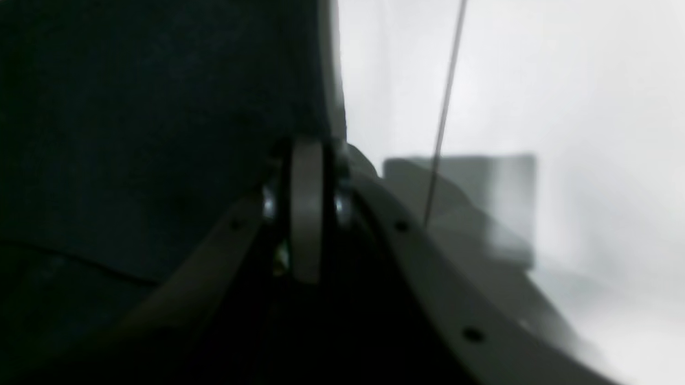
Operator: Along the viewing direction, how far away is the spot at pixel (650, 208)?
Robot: Estimated at 11.6 centimeters.
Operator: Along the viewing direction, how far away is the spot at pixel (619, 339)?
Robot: Estimated at 12.3 centimeters.
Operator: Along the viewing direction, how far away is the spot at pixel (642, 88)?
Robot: Estimated at 11.2 centimeters.
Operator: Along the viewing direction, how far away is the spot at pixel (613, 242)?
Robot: Estimated at 11.9 centimeters.
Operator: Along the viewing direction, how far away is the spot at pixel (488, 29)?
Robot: Estimated at 11.9 centimeters.
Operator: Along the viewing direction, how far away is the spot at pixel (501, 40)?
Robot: Estimated at 11.9 centimeters.
